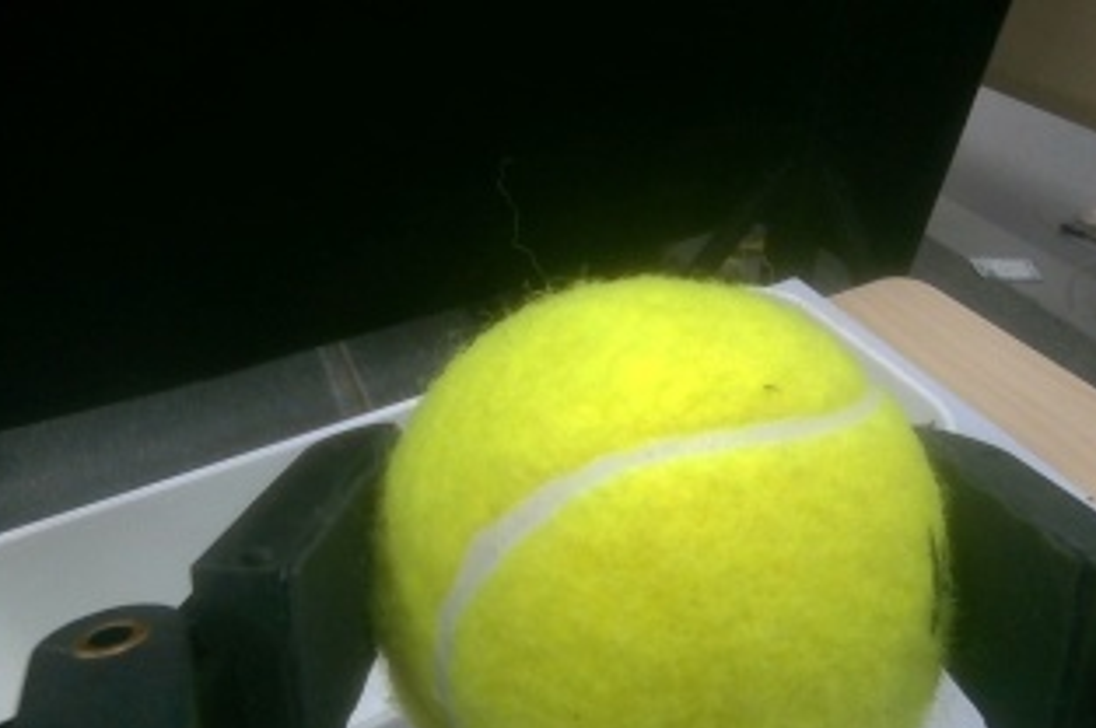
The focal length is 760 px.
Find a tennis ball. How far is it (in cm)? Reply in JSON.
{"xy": [660, 572], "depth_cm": 6.9}
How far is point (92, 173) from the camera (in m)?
0.938
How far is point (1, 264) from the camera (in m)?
0.962
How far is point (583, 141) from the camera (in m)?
1.209
